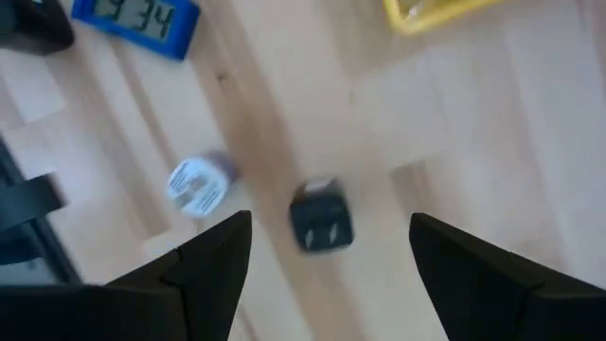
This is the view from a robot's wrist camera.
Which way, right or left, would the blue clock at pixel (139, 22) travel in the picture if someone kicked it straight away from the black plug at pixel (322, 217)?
Left
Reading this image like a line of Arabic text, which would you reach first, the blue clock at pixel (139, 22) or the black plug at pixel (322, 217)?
The black plug
